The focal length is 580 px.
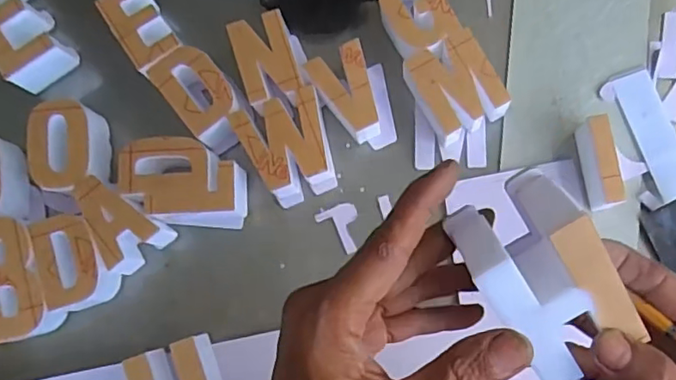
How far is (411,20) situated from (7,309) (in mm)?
452

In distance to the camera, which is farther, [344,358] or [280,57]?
[280,57]

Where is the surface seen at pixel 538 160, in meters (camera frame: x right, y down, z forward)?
(0.197, -0.029, 0.550)

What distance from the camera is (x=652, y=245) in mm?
520

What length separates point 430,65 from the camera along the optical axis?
0.55 meters

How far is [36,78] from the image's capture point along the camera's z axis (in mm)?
616

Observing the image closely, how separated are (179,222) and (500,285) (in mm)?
414

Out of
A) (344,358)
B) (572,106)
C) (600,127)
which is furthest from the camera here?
(572,106)

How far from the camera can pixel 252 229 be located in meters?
0.58

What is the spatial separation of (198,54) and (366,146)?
17.9 cm

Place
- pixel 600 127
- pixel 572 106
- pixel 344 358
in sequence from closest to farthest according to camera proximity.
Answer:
pixel 344 358 → pixel 600 127 → pixel 572 106

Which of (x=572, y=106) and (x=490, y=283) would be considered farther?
(x=572, y=106)

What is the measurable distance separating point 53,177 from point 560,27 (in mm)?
511

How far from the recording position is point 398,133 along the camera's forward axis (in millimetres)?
580

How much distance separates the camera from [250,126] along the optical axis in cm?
55.8

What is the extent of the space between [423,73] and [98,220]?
0.33 m

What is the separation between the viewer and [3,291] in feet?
1.80

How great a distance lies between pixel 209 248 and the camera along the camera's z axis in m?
0.59

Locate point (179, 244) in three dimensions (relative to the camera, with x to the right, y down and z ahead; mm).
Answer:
(-155, 55, 591)

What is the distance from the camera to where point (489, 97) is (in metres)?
0.53

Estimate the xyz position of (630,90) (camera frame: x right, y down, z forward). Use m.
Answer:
(0.290, -0.099, 0.552)

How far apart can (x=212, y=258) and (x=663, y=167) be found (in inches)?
17.71

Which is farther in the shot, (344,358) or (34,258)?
(34,258)
